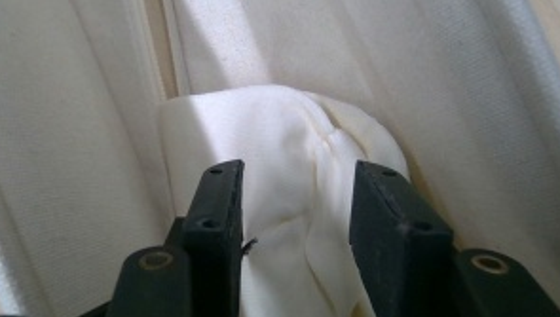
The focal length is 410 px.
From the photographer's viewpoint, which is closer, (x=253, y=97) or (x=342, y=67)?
(x=253, y=97)

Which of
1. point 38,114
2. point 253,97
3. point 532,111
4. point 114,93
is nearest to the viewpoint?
point 532,111

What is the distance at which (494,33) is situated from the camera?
0.076 m

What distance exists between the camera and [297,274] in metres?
0.103

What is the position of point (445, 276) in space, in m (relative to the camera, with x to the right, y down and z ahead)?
(0.029, 0.021, 0.073)

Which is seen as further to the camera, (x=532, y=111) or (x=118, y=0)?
(x=118, y=0)

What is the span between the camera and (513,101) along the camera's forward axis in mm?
80

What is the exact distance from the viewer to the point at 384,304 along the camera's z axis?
80 millimetres

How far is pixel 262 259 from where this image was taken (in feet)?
0.341

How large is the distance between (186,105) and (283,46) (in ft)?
0.181

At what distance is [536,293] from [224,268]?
0.049 metres

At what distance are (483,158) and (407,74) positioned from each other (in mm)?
33

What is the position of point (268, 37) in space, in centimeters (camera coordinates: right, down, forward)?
(-0.5, -4.9, 16.6)

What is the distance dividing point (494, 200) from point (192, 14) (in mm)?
128

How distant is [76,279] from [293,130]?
0.065m

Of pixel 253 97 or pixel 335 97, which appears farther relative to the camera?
pixel 335 97

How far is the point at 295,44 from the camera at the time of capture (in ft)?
0.542

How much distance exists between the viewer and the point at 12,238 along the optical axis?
0.071 m

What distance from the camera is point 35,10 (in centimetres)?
12.6

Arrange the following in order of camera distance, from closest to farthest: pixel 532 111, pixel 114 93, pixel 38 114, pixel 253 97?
pixel 532 111 → pixel 38 114 → pixel 253 97 → pixel 114 93

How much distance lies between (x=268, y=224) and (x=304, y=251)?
0.038ft

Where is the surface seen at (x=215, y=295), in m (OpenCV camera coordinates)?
(-0.012, 0.025, 0.074)

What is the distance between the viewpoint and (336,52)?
0.537 ft
